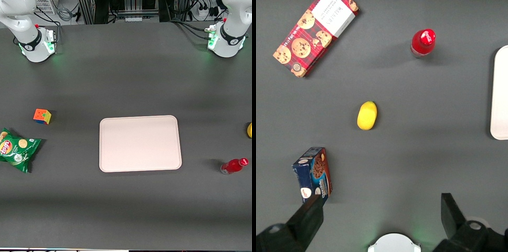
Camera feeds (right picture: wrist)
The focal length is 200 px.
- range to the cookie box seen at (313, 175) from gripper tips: 431 millimeters
